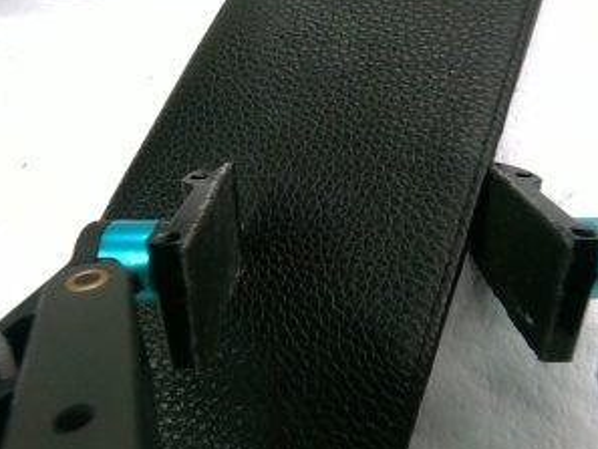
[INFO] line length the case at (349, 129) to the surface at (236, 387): 0.062 m
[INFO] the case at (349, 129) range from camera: 0.102 m
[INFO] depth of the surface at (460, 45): 0.104 m
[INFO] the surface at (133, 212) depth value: 0.110 m
